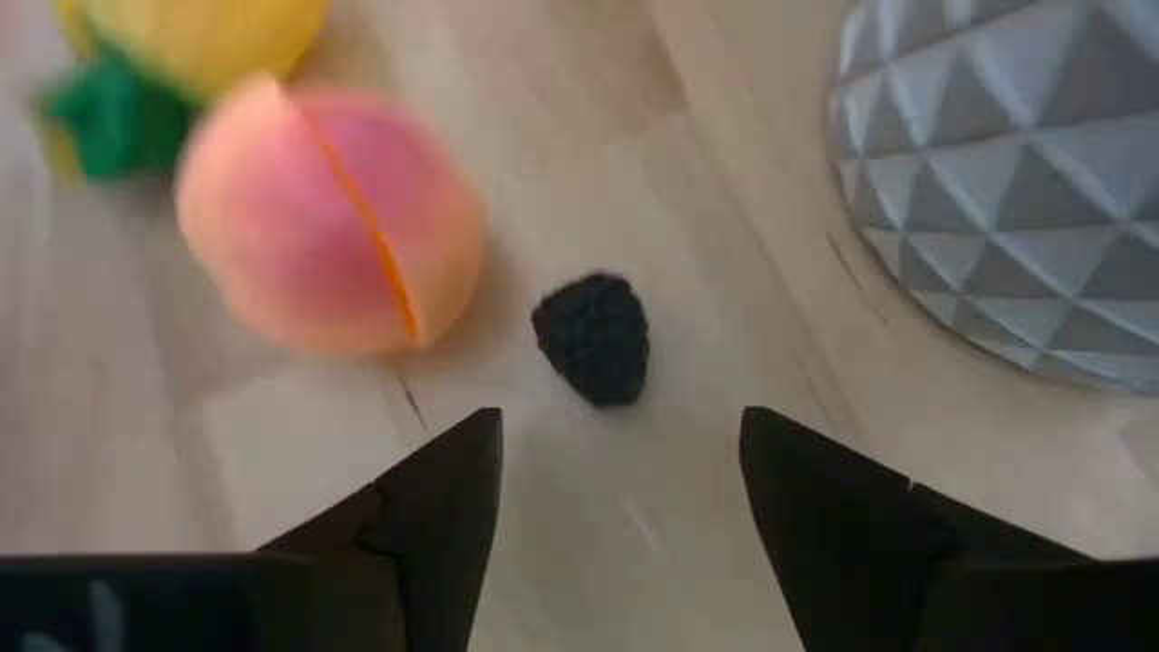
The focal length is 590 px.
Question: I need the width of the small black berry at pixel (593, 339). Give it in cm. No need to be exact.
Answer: 2

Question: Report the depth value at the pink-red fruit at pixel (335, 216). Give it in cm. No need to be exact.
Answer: 10

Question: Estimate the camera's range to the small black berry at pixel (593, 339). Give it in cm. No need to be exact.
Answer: 12

